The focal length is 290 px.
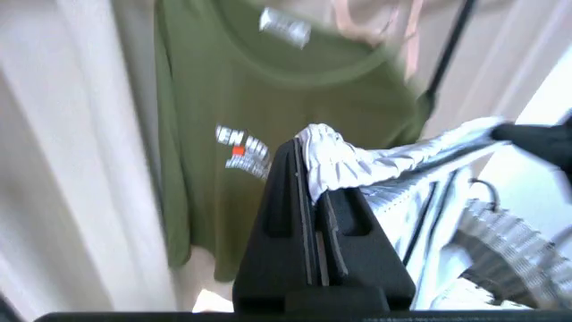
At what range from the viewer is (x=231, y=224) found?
0.518 meters

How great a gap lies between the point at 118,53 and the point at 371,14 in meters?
0.480

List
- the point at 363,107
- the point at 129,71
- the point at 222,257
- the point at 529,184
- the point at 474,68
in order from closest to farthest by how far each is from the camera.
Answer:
the point at 363,107 → the point at 129,71 → the point at 222,257 → the point at 474,68 → the point at 529,184

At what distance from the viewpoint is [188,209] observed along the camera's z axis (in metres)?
0.608

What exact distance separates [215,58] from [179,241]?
42.3 centimetres

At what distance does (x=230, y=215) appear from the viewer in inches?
19.92

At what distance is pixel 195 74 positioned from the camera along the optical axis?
16.09 inches

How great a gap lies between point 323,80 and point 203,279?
2.464 ft

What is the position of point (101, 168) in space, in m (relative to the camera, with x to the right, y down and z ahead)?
(-0.335, 0.021, 0.558)

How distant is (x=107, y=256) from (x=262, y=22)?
2.211ft

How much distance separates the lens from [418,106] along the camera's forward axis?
269mm

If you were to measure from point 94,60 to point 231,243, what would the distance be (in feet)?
1.195

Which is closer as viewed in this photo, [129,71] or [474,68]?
[129,71]

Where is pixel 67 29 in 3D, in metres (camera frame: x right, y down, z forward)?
(-0.254, -0.153, 0.356)

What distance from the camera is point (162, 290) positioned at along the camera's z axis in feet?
2.366

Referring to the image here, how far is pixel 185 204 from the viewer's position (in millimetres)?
597

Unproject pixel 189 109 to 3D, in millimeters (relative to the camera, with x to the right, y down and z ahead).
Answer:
(-135, -73, 448)

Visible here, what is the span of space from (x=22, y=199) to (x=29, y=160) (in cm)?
7.5

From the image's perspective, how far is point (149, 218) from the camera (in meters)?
0.572

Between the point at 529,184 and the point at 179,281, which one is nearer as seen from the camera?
the point at 179,281

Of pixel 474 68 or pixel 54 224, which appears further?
pixel 474 68

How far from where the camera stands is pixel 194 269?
80.2 centimetres

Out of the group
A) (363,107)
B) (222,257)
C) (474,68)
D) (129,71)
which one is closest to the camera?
(363,107)
